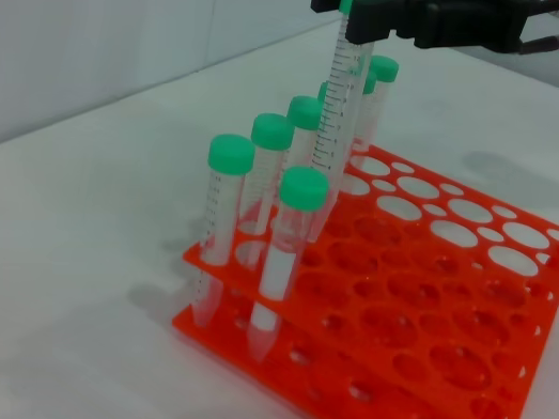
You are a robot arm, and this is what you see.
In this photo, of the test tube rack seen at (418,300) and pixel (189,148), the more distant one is pixel (189,148).
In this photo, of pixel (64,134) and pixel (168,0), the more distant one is pixel (168,0).
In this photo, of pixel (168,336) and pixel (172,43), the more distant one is pixel (172,43).
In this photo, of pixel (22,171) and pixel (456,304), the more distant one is pixel (22,171).
